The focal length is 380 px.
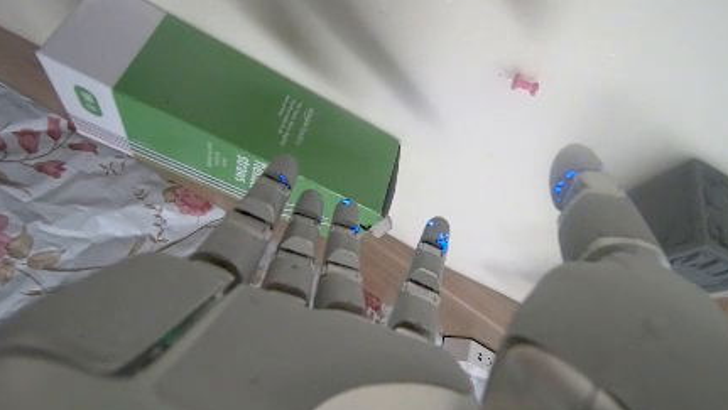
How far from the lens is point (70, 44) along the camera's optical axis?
22.3 cm

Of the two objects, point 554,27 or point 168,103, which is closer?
point 554,27

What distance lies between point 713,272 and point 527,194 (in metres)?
0.122

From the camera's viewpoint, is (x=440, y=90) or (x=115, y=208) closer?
(x=440, y=90)

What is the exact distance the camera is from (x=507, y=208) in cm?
30.7

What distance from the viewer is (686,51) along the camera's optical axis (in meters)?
0.161

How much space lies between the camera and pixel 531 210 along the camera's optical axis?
29.8 centimetres

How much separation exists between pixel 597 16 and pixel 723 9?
0.155 feet

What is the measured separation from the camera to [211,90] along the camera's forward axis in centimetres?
24.1

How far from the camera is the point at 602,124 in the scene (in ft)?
0.682

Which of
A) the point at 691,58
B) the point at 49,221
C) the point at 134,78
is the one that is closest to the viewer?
the point at 691,58

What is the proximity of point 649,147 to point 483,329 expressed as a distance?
52.2 cm

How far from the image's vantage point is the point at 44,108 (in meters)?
0.454

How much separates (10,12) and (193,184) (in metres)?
0.231

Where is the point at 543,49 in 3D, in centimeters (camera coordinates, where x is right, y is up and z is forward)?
(9.1, 7.2, 18.5)

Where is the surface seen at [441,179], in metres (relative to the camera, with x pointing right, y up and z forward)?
(0.064, 0.019, 0.302)

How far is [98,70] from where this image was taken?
0.732 feet

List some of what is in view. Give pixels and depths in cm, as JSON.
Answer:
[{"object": "small red pin", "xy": [521, 80], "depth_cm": 19.9}, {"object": "green package", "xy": [222, 108], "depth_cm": 23.9}]
